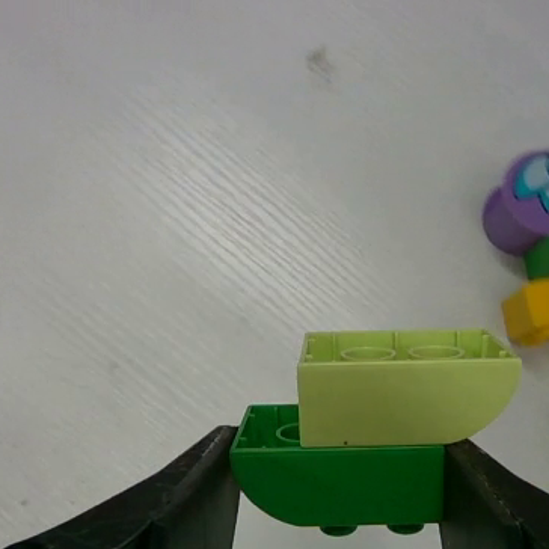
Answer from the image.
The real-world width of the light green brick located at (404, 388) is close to 47 mm.
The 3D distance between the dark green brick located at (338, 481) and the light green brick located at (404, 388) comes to 26 mm.
